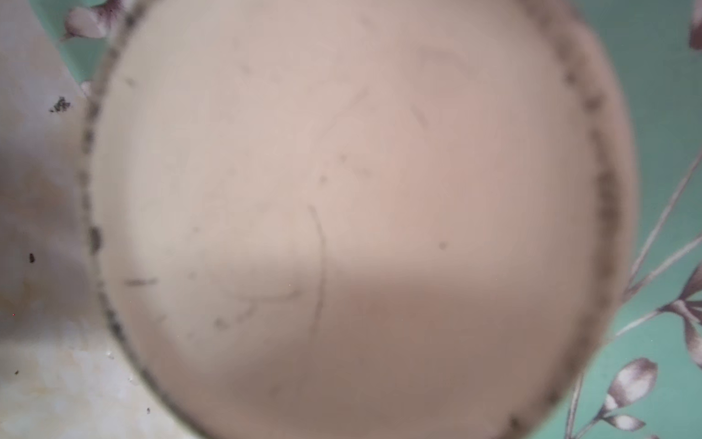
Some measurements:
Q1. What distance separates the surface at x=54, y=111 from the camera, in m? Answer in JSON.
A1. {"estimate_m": 0.167}

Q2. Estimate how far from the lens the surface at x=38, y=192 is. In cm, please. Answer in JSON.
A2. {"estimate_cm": 17.6}

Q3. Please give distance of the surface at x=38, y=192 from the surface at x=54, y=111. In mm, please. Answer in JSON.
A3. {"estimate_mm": 43}

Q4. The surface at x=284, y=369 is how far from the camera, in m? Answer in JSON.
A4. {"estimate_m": 0.062}

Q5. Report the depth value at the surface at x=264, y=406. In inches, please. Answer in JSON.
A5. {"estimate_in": 2.5}

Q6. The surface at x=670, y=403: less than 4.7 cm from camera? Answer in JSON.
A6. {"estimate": false}

